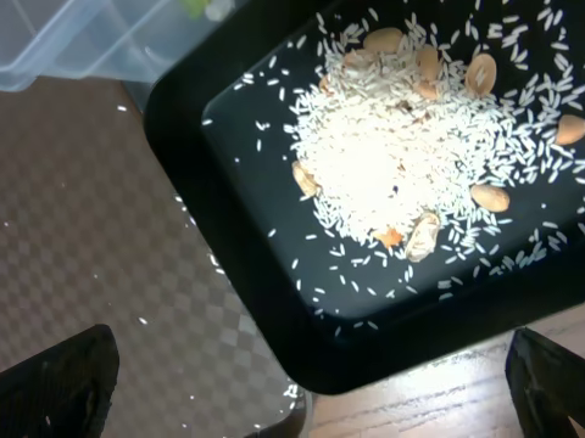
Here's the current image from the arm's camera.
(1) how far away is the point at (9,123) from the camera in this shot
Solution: 0.30 metres
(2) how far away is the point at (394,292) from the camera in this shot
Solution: 0.22 metres
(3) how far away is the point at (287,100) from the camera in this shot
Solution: 0.22 metres
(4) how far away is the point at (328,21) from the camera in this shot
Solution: 0.20 metres
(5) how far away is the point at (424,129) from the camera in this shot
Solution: 0.19 metres
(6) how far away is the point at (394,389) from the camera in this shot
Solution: 0.23 metres
